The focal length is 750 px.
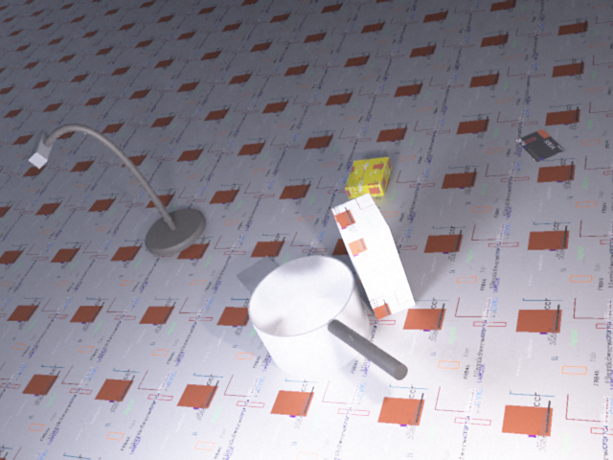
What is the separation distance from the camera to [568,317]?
107.1cm

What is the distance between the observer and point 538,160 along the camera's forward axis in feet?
4.435

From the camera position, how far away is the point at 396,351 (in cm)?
112.6

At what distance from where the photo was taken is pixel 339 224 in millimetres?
1123

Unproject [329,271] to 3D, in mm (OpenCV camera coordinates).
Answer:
(36, 67, 1212)

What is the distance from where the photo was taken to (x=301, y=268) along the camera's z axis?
1.221 meters

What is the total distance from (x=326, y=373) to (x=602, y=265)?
0.439 meters

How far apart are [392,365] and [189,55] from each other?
155.7 cm

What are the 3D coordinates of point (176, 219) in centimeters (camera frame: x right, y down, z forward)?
(-27.0, -2.1, 156.0)

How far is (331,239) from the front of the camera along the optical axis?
4.513 ft

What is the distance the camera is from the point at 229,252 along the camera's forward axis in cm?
144.6

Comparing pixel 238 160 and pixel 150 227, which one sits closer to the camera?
pixel 150 227

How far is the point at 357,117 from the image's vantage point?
166.8cm

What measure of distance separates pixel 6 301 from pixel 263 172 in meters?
0.610

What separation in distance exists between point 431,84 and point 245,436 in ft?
3.023

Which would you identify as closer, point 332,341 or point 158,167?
point 332,341

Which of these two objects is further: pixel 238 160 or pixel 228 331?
pixel 238 160
